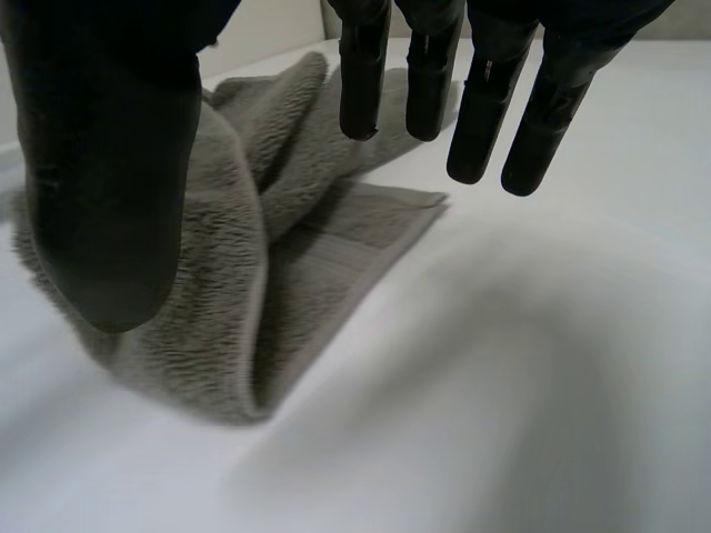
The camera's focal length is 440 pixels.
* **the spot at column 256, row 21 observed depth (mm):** 809
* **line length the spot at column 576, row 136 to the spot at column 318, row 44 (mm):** 700
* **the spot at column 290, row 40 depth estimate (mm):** 878
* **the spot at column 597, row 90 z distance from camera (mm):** 438
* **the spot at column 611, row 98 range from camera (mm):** 413
